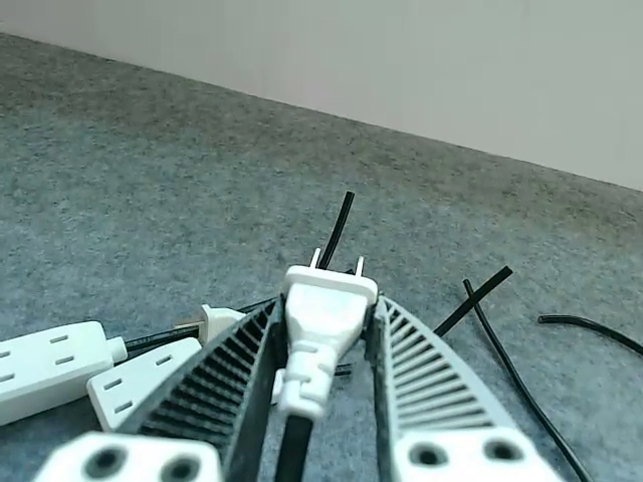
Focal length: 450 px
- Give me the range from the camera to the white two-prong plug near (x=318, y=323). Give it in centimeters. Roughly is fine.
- Around 12 centimetres.
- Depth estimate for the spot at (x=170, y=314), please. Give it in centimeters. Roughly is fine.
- 25 centimetres from the camera.
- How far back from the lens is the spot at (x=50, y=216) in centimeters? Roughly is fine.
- About 29 centimetres from the camera.
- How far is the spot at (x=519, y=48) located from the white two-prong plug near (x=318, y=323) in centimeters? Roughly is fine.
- Best guess: 37 centimetres.
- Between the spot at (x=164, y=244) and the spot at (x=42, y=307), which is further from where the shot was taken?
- Farther: the spot at (x=164, y=244)
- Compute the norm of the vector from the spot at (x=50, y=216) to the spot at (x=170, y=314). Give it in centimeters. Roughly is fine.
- About 11 centimetres, straight-line.
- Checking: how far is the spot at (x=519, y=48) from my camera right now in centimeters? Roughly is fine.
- The camera is 39 centimetres from the spot at (x=519, y=48).
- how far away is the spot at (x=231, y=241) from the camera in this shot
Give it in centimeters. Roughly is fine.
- 30 centimetres.
